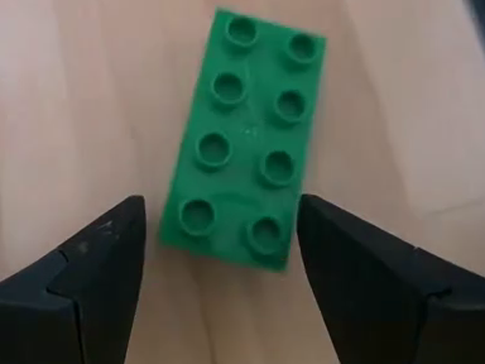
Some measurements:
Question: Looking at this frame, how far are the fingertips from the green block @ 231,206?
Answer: about 0.017 m

